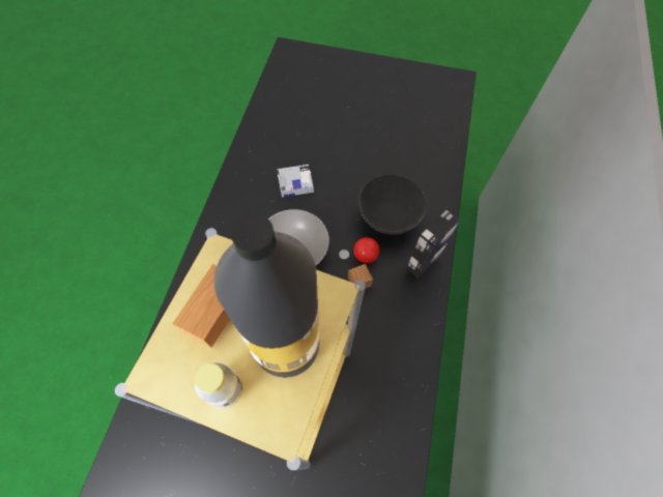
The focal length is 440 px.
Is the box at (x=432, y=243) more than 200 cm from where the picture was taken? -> no
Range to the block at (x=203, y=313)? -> I'd say 55.7 cm.
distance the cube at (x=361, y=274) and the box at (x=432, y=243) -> Roughly 19.7 cm.
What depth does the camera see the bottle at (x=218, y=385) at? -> About 47.2 cm from the camera.
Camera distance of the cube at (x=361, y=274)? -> Close to 103.5 cm.
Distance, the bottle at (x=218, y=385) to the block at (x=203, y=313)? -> Estimated: 11.5 cm.
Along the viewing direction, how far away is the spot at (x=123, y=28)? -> 245.8 cm.
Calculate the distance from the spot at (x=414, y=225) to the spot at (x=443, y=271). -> That's roughly 13.7 cm.
